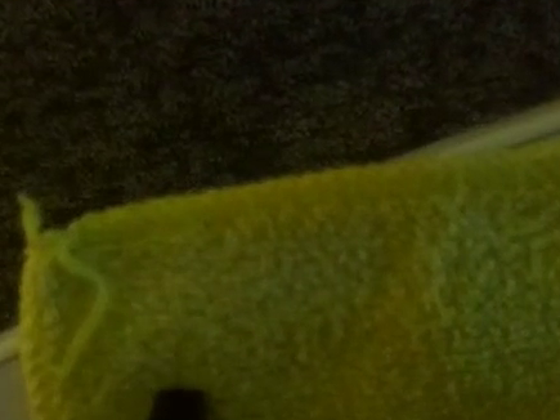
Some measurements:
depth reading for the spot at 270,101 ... 0.886 m
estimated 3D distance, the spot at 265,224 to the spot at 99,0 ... 0.779 m
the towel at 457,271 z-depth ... 0.142 m
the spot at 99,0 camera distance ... 0.882 m
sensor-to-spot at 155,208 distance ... 0.146 m
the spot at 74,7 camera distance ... 0.884 m
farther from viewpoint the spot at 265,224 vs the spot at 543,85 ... The spot at 543,85
